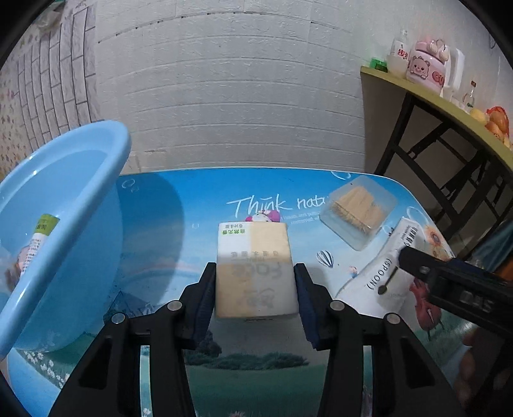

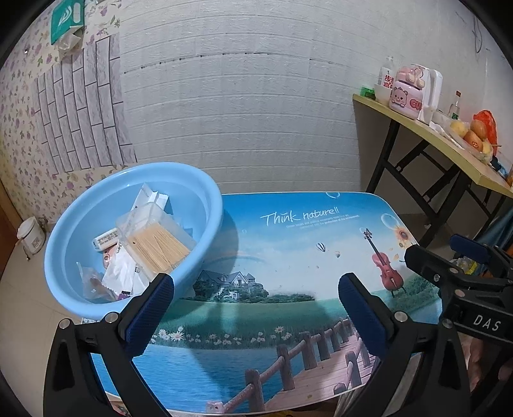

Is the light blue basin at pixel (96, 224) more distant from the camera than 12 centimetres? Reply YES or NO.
YES
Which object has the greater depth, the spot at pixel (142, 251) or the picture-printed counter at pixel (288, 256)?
The picture-printed counter at pixel (288, 256)
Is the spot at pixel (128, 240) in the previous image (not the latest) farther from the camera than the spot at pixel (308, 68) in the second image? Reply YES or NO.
NO
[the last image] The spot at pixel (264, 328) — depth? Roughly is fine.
20 centimetres
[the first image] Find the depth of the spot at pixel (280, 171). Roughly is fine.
26 centimetres
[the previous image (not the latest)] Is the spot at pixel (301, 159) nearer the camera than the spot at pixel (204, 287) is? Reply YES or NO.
NO
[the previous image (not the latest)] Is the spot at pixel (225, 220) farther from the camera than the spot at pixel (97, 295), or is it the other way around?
The spot at pixel (225, 220)
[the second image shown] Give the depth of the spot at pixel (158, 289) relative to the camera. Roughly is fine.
8 centimetres
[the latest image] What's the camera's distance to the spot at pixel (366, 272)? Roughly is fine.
26 centimetres
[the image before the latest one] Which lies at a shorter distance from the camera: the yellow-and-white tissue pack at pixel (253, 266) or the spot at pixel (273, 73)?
The yellow-and-white tissue pack at pixel (253, 266)
